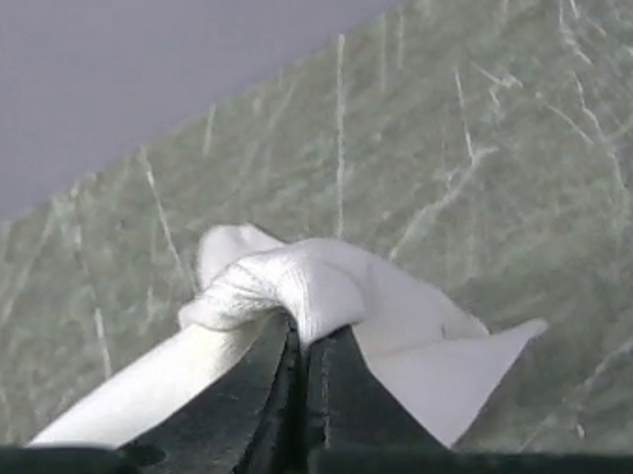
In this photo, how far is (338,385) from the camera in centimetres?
9.8

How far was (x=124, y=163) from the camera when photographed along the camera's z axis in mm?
784

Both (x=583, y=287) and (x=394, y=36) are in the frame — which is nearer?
(x=583, y=287)

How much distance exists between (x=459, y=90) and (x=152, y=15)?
0.919 feet

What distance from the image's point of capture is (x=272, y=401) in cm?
9.4

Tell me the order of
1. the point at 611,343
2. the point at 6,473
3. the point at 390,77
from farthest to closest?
the point at 390,77 > the point at 611,343 > the point at 6,473

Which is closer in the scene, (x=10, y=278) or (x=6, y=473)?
(x=6, y=473)

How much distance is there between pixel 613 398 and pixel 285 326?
0.41m

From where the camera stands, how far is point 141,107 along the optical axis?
0.75 m

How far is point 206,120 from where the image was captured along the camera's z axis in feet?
2.46

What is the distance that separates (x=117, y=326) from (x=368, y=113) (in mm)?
306

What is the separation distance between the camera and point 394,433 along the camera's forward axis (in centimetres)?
8.2

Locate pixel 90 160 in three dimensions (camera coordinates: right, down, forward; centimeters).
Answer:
(-24.2, -8.2, 79.4)

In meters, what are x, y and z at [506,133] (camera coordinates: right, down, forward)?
(0.152, -0.082, 0.584)

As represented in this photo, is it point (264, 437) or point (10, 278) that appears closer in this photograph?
point (264, 437)

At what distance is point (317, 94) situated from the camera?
27.41 inches

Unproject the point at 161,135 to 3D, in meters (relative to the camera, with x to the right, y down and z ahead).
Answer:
(-0.162, -0.106, 0.775)

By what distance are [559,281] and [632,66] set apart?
18.3 cm

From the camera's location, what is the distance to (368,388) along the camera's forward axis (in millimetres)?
98

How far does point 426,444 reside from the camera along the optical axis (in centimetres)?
7.8

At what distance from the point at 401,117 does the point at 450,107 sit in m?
0.04

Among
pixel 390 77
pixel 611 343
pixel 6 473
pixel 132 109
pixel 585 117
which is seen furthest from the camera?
pixel 132 109

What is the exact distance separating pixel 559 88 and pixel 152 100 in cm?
39.2
